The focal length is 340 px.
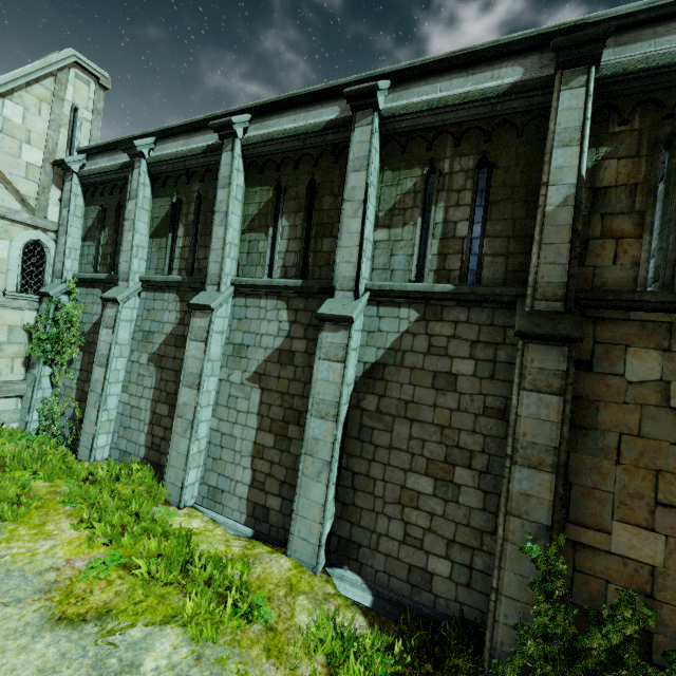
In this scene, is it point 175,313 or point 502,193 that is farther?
point 175,313

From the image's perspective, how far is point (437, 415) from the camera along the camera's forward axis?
6.22m

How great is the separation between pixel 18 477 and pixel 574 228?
1285 cm

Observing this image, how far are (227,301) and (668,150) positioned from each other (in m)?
8.94

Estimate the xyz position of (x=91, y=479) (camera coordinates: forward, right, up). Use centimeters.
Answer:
(831, -607, -347)

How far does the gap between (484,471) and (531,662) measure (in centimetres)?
254

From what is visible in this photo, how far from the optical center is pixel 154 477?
8.44 meters

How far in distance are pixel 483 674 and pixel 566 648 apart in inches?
49.3

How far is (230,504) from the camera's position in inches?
311

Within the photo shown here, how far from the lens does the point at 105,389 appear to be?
381 inches

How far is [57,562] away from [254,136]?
9.51 meters

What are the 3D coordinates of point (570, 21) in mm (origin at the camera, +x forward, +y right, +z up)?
(5602, 3860, 5243)

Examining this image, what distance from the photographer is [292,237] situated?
814 cm

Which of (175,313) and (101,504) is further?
(175,313)

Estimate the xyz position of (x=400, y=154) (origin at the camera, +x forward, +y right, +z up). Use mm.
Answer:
(7004, 1302, 3797)

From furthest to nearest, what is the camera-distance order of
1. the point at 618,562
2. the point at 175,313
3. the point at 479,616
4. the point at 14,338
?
the point at 14,338 → the point at 175,313 → the point at 479,616 → the point at 618,562

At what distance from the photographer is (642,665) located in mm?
4375

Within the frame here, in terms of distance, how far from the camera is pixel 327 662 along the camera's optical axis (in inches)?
189

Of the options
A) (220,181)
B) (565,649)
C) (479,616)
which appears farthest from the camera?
(220,181)

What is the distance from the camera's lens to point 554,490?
4938mm

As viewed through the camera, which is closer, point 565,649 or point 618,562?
point 565,649

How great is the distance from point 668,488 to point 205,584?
7142mm

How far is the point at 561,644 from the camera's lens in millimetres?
4539
